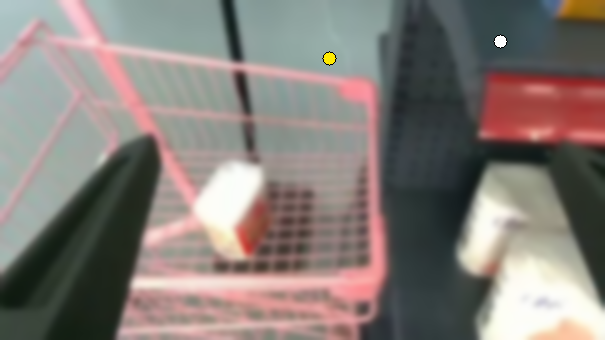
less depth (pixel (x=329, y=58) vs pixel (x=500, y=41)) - pixel (x=500, y=41)
